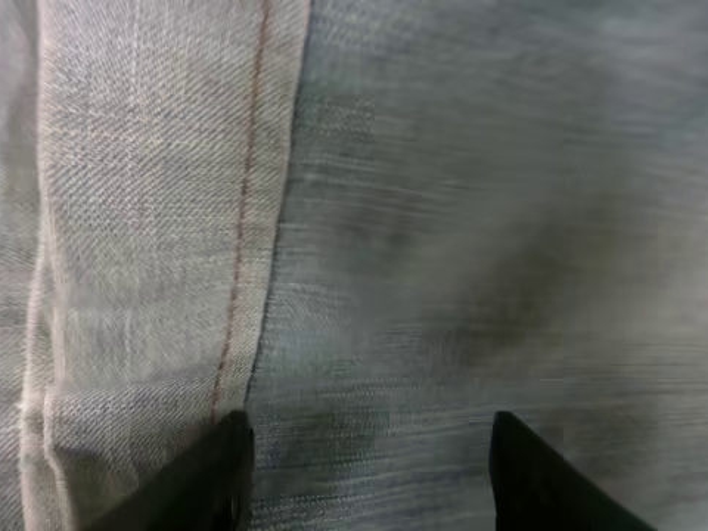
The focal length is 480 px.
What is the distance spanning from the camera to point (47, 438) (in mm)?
86

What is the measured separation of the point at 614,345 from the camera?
0.425 ft

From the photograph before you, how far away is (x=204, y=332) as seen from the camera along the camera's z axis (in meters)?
0.094

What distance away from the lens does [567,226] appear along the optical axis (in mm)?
118

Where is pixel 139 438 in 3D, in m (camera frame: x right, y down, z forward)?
(-0.040, 0.033, 0.092)

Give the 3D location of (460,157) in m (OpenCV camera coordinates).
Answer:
(0.024, -0.024, 0.104)

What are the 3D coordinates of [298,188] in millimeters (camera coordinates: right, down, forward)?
(-11, -15, 95)

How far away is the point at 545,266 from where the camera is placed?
118 mm

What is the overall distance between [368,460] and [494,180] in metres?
0.071

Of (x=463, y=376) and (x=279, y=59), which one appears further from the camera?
(x=463, y=376)

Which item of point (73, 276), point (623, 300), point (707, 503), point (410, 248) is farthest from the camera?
point (707, 503)

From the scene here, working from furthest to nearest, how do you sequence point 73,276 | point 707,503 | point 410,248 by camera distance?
point 707,503 → point 410,248 → point 73,276

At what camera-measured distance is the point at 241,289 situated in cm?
9.5

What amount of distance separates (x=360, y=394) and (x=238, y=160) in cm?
5.6

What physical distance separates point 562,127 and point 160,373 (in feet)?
0.340

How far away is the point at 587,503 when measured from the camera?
59 millimetres

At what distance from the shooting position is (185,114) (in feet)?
0.282

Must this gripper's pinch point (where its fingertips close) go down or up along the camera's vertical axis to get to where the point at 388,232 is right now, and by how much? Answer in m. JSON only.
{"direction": "up", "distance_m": 0.041}

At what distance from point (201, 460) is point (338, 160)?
59 mm

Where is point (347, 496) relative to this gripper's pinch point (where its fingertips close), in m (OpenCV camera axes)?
(-0.005, 0.019, 0.015)

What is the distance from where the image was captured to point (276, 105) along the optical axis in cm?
9.1

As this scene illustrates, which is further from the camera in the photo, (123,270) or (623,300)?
(623,300)

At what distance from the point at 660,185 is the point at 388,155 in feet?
0.262

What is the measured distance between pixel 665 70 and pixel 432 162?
0.073 meters

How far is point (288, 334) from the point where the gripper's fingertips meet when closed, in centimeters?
2.7

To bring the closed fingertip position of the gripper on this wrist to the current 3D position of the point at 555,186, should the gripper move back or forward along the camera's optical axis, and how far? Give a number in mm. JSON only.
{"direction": "forward", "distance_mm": 19}

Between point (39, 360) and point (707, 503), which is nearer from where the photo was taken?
point (39, 360)
